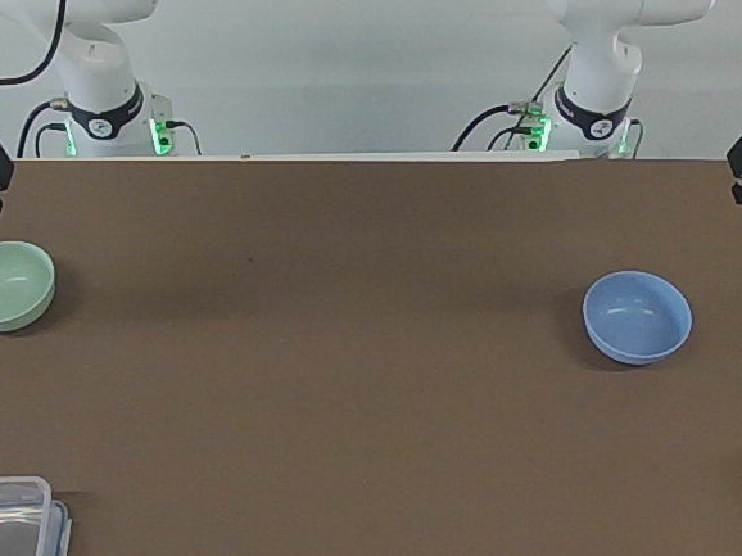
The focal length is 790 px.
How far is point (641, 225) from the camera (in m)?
1.17
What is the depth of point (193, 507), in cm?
91.3
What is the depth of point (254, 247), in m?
1.14
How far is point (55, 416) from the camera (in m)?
0.98
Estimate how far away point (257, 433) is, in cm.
96.9
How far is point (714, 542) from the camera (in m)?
0.90
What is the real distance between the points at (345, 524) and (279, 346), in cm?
25.8
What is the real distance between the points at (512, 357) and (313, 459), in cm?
29.9
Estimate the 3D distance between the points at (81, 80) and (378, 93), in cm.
88.1
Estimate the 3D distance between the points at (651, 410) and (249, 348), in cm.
52.1
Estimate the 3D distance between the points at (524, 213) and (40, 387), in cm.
72.8
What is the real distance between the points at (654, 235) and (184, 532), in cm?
78.0
